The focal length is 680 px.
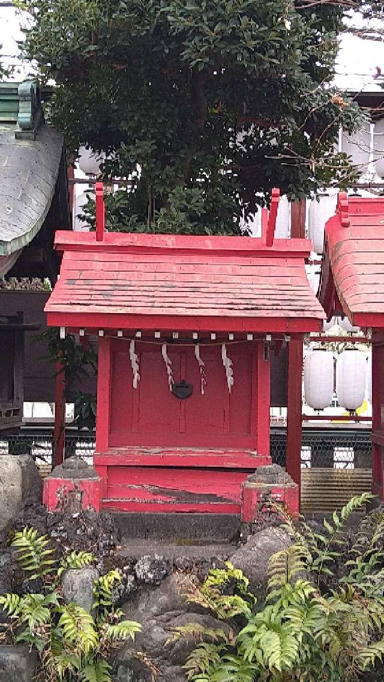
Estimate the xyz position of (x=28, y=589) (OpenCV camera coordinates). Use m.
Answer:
(-1.63, 2.48, 6.81)

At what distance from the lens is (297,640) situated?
20.0 feet

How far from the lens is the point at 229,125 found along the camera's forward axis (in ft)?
40.2

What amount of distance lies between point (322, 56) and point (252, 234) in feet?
11.3

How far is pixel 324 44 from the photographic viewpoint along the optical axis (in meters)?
11.0

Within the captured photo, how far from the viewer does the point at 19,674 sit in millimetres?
6297

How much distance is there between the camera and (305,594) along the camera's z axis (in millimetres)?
6492

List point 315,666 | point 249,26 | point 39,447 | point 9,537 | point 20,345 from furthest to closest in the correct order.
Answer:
point 39,447 > point 20,345 > point 249,26 > point 9,537 > point 315,666

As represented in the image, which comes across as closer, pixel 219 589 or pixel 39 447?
pixel 219 589

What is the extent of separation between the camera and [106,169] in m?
12.4

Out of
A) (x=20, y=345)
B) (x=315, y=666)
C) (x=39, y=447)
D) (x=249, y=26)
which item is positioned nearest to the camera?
(x=315, y=666)

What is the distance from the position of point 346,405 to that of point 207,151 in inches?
202

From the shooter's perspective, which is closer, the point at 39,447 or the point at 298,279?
the point at 298,279

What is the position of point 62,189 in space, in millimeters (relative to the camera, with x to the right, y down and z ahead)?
(-2351, -2748, 12391)

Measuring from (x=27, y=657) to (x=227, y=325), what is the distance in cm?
392

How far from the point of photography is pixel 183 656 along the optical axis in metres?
6.35

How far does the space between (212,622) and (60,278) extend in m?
4.28

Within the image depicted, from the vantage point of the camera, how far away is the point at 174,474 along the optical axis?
855 centimetres

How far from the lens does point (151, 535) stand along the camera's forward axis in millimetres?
8203

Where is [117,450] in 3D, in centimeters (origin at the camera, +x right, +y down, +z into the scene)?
(-92, 136, 848)

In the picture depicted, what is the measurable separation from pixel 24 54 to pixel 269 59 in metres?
6.88

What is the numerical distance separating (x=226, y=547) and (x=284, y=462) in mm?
6228

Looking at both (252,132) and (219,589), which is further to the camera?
(252,132)
